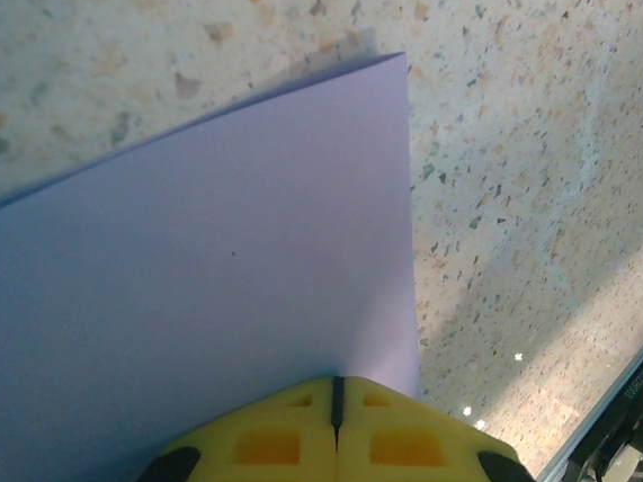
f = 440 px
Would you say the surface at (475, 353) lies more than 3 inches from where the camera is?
Yes
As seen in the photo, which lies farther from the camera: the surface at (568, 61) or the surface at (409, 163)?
The surface at (568, 61)
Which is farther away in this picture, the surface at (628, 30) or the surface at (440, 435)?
The surface at (628, 30)
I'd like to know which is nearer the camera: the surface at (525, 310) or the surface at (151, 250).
The surface at (151, 250)
